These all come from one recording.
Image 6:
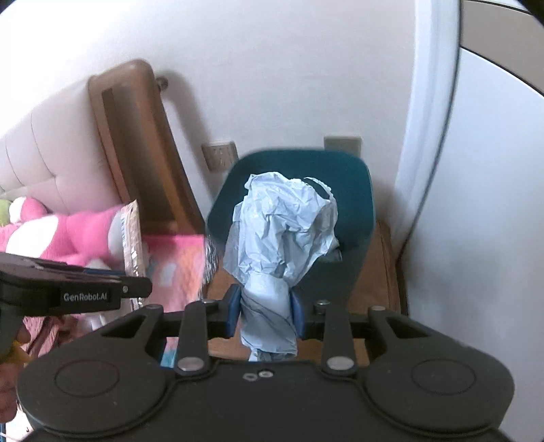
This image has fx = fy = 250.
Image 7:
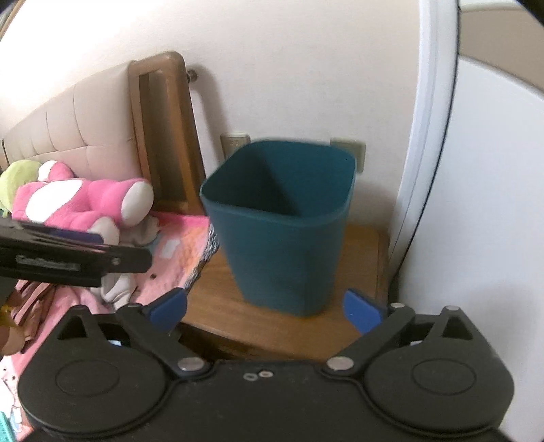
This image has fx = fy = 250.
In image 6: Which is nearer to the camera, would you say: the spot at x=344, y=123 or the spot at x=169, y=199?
The spot at x=344, y=123, I think.
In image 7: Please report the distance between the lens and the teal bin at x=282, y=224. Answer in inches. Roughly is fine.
It's about 13 inches away.
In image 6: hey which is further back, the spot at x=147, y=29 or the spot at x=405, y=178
The spot at x=405, y=178 is further.
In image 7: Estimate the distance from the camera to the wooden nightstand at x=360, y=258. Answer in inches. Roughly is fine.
23 inches or so.
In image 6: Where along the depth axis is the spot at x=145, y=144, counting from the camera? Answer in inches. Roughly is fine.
20 inches.
